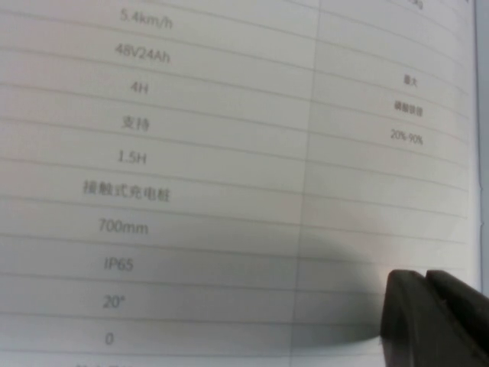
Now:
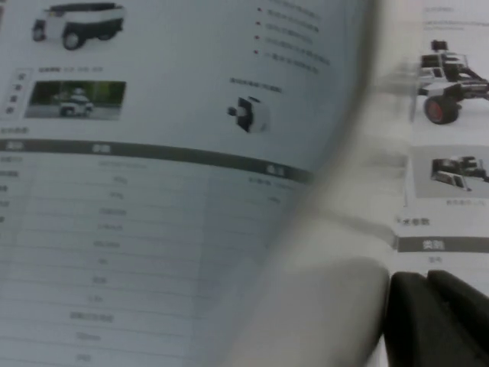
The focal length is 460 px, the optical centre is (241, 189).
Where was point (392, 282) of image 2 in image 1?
on the gripper
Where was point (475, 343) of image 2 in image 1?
on the gripper
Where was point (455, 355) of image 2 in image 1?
on the gripper
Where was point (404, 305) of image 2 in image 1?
on the gripper
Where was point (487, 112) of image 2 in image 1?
out of view
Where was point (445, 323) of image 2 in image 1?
on the gripper
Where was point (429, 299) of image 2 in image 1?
on the gripper
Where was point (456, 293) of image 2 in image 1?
on the gripper
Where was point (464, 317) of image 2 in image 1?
on the gripper
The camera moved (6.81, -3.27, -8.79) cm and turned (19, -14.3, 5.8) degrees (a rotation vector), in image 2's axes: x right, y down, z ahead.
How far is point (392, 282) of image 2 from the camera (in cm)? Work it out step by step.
Same point in image 1: it moves with the camera, so can't triangulate
Depth ≈ 11.0 cm
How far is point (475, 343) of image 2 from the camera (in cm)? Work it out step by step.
Same point in image 1: it moves with the camera, so can't triangulate
Depth ≈ 7.9 cm
